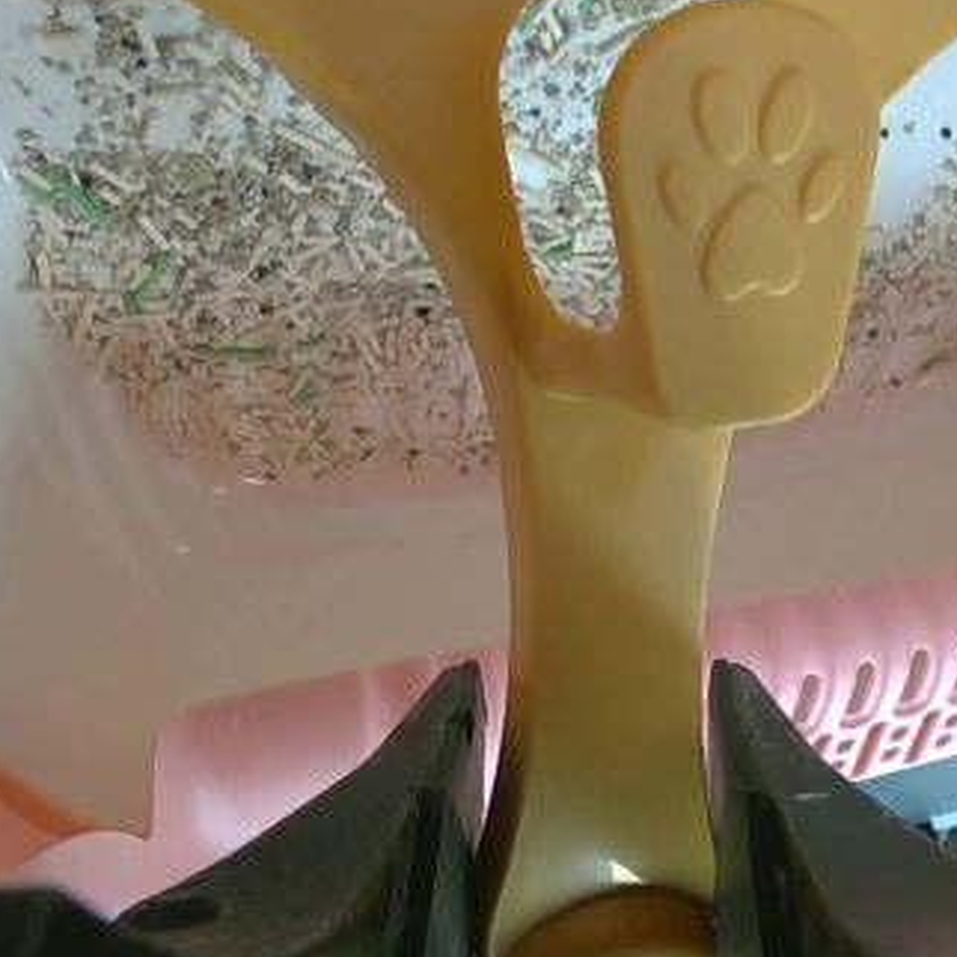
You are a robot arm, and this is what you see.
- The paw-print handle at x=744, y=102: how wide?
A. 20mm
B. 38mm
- A
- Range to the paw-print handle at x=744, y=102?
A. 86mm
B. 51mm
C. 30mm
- A
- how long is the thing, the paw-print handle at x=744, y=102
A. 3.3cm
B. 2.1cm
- A
